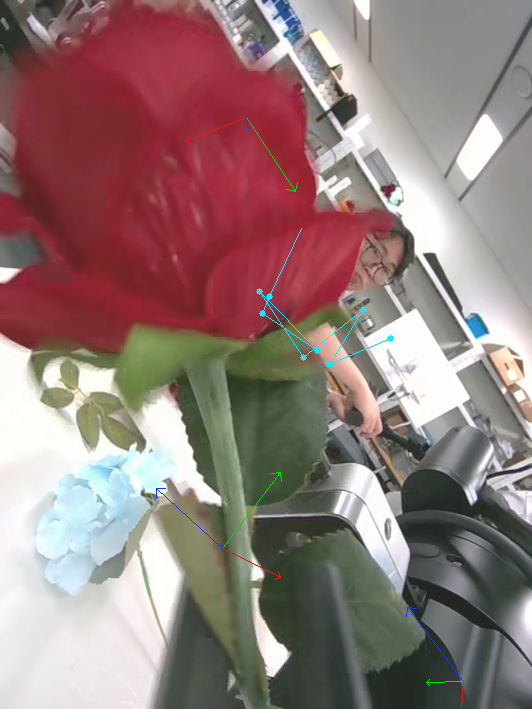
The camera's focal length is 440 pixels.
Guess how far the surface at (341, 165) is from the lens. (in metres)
~5.53 metres
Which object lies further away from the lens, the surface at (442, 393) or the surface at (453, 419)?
The surface at (453, 419)
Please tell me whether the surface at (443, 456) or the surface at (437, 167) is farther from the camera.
The surface at (437, 167)
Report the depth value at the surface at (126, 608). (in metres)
~0.45 metres
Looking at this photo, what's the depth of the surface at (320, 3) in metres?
~5.51 metres
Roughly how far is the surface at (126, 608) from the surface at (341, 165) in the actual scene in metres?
~5.86 metres
